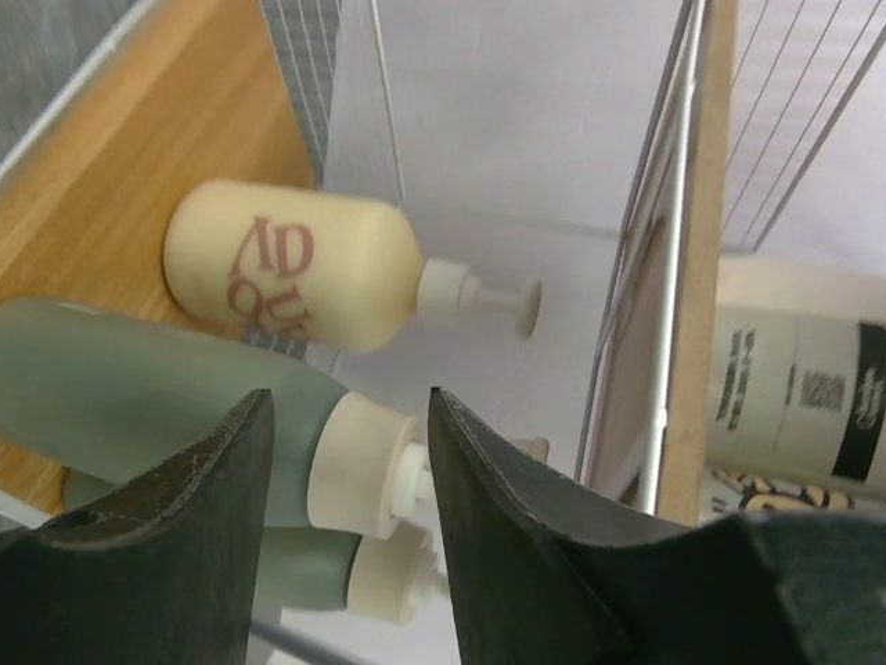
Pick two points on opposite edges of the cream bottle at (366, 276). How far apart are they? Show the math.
Actual size: about 19.3 cm
Edge pixels: (166, 233), (537, 313)
Size in the image = sqrt((537 - 166)^2 + (313 - 233)^2) = 380 px
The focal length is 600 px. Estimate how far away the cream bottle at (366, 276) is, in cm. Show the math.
Depth = focal length * actual size / size in the image = 600 * 19.3 / 380 = 30.5 cm
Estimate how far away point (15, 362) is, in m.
0.217
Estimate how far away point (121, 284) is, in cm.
29.1
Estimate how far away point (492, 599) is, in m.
0.081
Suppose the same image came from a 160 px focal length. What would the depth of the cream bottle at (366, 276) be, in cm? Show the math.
Depth = focal length * actual size / size in the image = 160 * 19.3 / 380 = 8.1 cm
